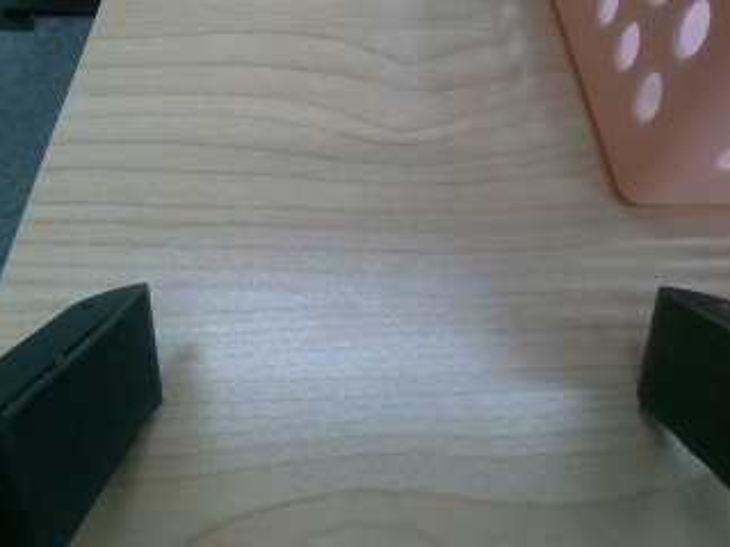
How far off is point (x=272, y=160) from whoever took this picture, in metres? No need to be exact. 0.18 metres
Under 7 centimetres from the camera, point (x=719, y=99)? No
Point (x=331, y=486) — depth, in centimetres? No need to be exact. 13 centimetres
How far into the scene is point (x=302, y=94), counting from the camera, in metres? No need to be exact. 0.19 metres
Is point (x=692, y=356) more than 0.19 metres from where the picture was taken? No
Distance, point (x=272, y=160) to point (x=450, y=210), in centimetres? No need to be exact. 7 centimetres
